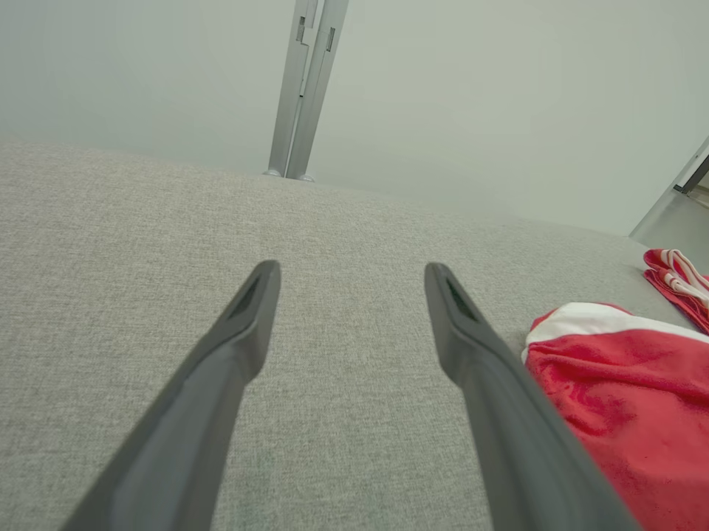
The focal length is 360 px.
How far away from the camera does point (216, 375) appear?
0.068m

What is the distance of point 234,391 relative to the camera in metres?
0.072

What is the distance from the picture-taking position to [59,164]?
288 millimetres

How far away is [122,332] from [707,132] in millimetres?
1246

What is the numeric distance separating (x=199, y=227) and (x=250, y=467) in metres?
0.176

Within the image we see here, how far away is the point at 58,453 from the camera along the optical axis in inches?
5.24

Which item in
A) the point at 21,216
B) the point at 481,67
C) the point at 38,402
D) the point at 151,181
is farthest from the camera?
the point at 481,67

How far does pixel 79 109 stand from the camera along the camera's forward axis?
0.549 meters

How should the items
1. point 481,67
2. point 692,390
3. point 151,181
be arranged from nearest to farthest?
point 692,390 < point 151,181 < point 481,67

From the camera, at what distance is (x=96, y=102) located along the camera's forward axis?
549 millimetres

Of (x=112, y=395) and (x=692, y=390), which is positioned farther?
(x=692, y=390)

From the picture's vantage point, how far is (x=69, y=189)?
25.9cm

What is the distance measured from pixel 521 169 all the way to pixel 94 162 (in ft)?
2.621

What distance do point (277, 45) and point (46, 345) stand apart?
1.831 feet

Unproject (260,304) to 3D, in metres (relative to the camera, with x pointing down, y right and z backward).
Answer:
(0.009, -0.022, -0.083)

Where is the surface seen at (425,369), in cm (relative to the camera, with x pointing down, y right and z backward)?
(6.2, 4.2, -21.9)

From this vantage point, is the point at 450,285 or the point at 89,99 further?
the point at 89,99

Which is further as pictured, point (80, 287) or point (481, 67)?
point (481, 67)

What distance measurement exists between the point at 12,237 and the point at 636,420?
36.1 cm

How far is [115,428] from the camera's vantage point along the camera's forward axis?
146mm

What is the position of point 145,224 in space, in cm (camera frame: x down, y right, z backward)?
(-3.0, -14.9, -24.8)

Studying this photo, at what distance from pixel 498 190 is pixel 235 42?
0.623 m

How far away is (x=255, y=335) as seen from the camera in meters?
0.079
